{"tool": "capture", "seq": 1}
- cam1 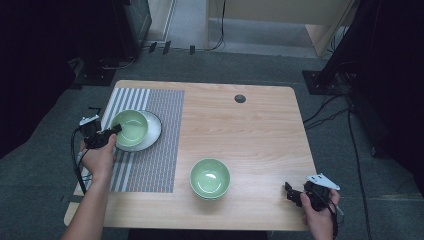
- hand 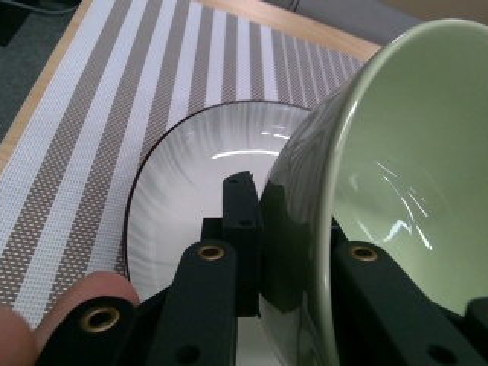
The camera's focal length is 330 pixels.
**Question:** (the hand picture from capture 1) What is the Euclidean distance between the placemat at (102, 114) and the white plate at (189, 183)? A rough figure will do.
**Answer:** 7 centimeters

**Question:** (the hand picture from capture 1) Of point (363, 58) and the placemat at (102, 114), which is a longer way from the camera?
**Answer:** Point (363, 58)

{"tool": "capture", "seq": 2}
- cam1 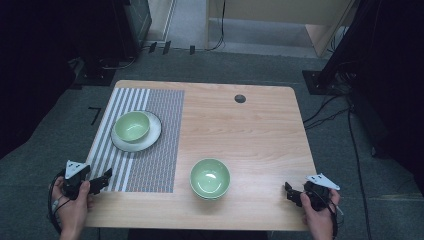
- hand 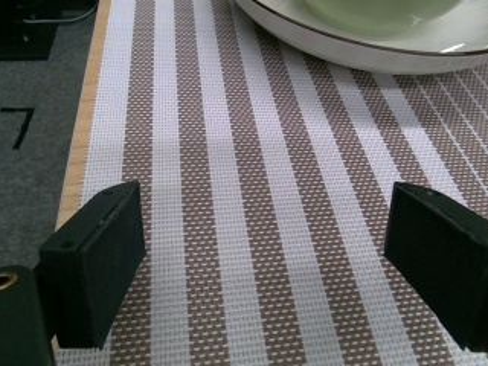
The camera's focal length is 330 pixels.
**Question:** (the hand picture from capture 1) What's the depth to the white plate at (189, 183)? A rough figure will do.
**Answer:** 17 centimeters

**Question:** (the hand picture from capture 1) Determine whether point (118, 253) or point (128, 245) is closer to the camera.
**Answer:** Point (128, 245)

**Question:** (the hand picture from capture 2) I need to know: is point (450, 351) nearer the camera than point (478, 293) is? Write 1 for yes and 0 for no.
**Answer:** 0

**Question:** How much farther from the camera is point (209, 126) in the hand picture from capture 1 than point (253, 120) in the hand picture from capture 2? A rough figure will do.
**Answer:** 3 centimeters

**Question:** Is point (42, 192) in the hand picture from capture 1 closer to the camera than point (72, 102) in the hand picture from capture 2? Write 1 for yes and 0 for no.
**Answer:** 1

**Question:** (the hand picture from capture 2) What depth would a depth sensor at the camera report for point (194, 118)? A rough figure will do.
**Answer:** 15 centimeters

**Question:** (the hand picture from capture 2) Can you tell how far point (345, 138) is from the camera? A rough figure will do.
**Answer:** 15 centimeters

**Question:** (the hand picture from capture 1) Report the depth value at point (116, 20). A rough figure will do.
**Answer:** 24 centimeters

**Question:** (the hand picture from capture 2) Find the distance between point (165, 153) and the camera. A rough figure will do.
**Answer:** 13 centimeters

